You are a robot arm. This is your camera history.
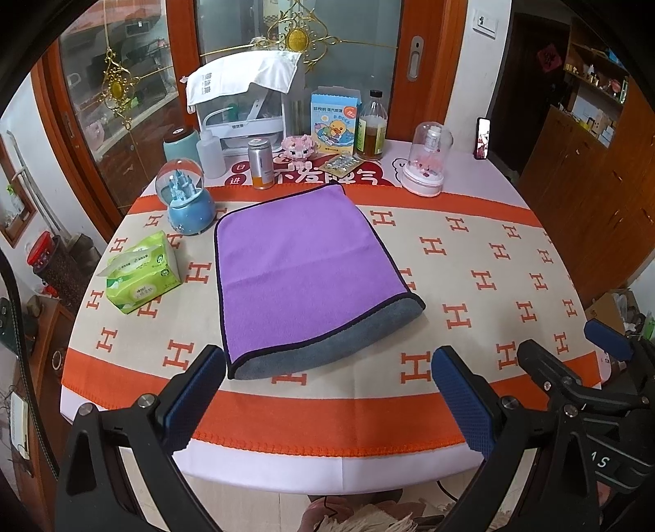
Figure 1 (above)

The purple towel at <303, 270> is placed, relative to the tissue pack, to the right in this shot.
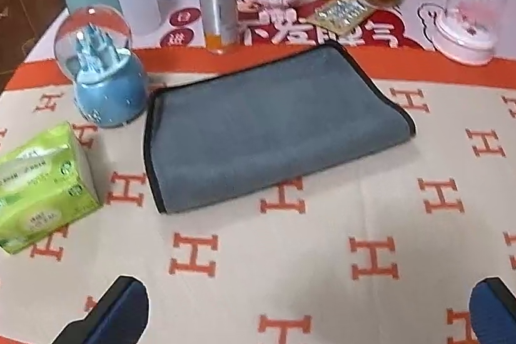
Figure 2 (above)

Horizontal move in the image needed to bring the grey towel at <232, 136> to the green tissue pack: left.
